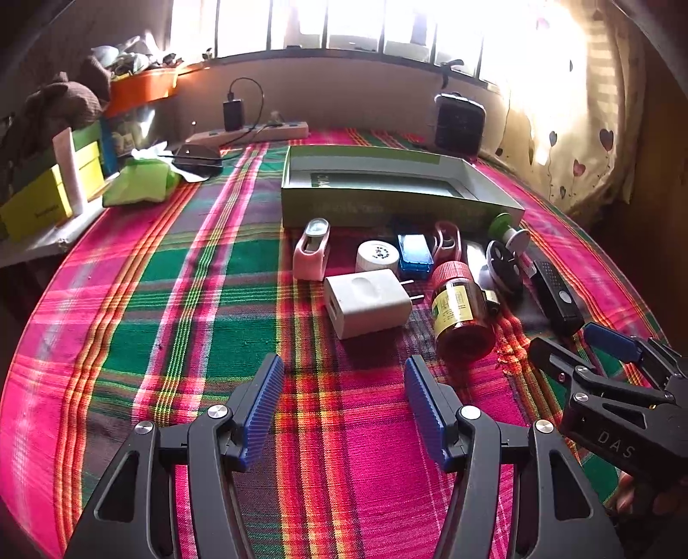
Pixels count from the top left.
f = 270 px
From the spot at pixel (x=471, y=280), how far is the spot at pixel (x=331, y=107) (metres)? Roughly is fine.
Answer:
My estimate is 0.61 m.
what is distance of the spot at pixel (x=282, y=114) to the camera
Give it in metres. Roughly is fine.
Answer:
Estimated at 0.54 m.
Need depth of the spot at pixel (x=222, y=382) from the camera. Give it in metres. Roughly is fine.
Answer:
0.12 m.
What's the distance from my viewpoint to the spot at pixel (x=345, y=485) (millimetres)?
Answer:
About 87 mm.
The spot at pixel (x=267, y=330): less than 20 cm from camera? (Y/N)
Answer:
Y
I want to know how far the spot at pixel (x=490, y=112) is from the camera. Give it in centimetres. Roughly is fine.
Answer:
Roughly 54 cm from the viewpoint.
